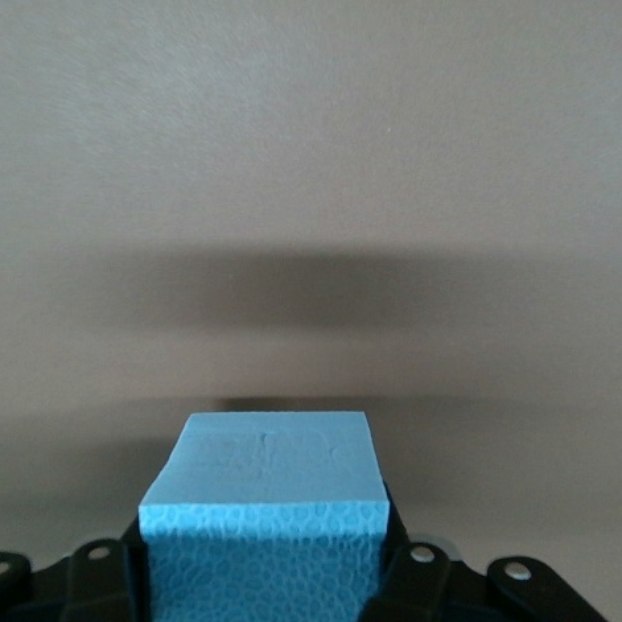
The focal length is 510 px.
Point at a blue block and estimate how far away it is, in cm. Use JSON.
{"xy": [263, 517], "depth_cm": 12.5}
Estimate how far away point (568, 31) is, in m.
0.181
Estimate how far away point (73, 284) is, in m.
0.186
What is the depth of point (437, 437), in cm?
21.7
